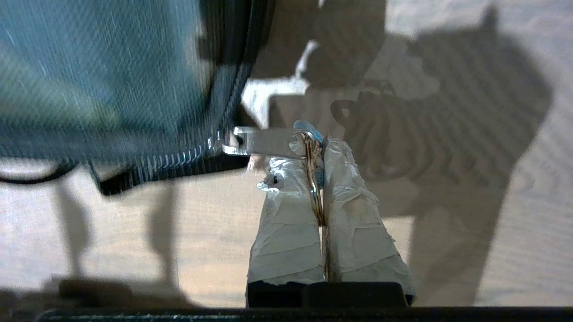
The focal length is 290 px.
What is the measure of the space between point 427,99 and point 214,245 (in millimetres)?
251

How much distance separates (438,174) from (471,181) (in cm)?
3.6

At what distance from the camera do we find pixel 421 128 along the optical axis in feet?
0.830

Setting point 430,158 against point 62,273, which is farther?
point 62,273

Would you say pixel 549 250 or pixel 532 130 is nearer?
pixel 532 130

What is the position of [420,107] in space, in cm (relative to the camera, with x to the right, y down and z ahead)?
(11.1, -4.6, 24.4)

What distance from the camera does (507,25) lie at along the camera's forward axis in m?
0.217

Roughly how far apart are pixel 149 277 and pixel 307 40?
0.306 m

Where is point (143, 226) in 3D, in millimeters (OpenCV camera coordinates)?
(-149, 67, 299)

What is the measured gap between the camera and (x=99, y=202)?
0.938ft

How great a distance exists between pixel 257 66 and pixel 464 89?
17.0 centimetres

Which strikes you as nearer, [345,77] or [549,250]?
[345,77]

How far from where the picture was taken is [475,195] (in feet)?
0.941

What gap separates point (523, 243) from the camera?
31.9 centimetres

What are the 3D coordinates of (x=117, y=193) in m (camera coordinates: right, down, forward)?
(-0.165, 0.031, 0.281)

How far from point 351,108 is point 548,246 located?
28.5 centimetres

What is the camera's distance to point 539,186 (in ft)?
0.931

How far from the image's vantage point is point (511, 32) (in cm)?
21.9

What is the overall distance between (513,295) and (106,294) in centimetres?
49.6

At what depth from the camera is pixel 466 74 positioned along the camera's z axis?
0.763ft

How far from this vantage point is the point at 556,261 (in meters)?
0.333
